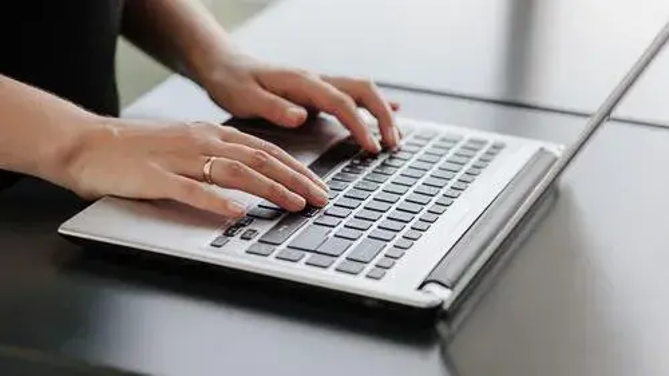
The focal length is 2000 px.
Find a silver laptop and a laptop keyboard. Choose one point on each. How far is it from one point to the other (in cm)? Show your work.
Silver laptop: at (369, 210), depth ≈ 127.7 cm
Laptop keyboard: at (371, 205), depth ≈ 128.6 cm
Gap in the image plane ≈ 0.3 cm
Depth gap = 128.6 - 127.7 = 0.9 cm
Total distance = √(gap in the image plane² + depth gap²) = √(0.3² + 0.9²) = 0.9 cm
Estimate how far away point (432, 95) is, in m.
1.564
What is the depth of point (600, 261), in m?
1.265
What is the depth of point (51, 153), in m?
1.301
